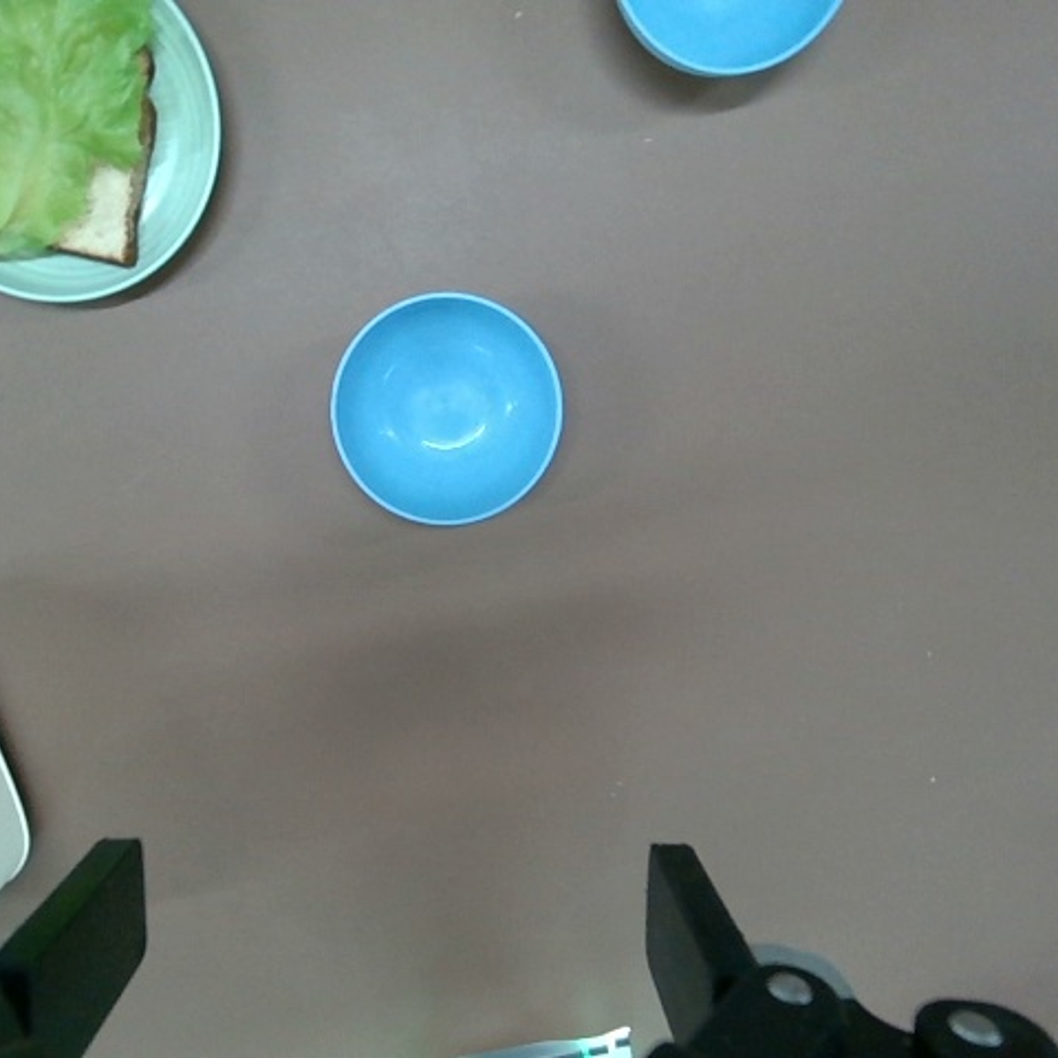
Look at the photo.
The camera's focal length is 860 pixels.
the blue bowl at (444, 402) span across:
0.137 metres
